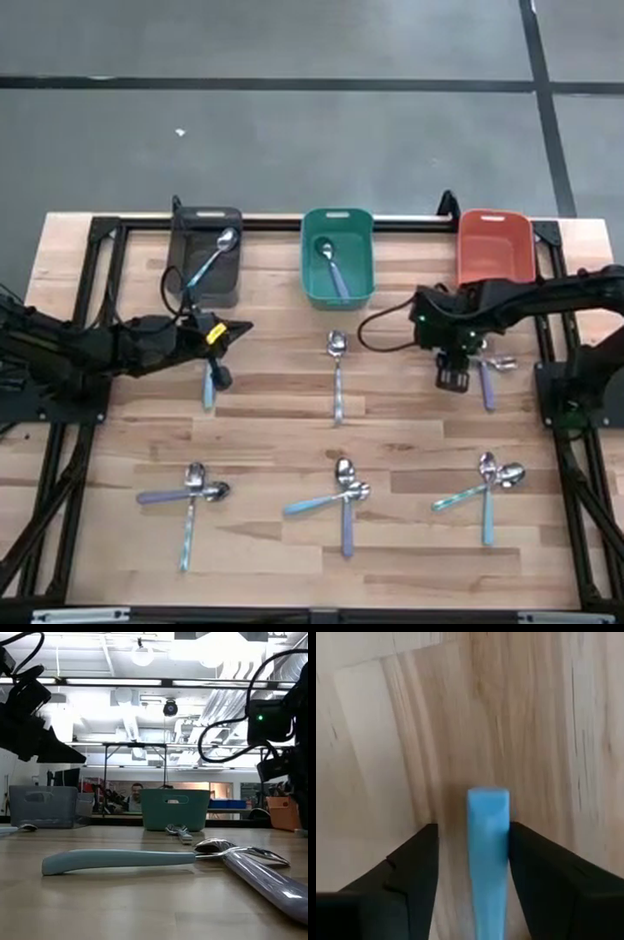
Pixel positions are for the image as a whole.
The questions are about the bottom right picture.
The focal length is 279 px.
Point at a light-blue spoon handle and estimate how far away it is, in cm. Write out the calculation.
Pixel: (489, 817)
Edge pixels: (468, 863), (507, 863)
Apparent size = 507 - 468 = 39 px
Actual size: about 1.3 cm
Depth = focal length * actual size / apparent size = 279 * 1.3 / 39 = 9.3 cm
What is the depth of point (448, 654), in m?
0.08
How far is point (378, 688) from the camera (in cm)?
8.4
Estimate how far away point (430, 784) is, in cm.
9.3
